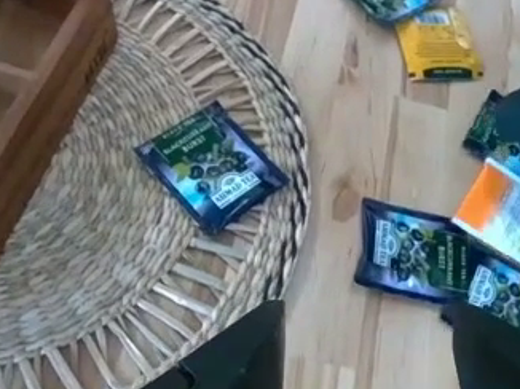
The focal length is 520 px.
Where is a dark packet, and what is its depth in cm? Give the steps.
Position in the image: (211, 165)
Opposite edges: (177, 197), (246, 135)
Span in the image = √((246 − 177)² + (197 − 135)²) = 93 px
Real span ≈ 6.1 cm
Distance from the camera = focal length × real span / span in the image = 520 × 6.1 / 93 = 34.1 cm
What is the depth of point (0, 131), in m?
0.259
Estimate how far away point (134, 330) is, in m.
0.284
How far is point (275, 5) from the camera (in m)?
0.400
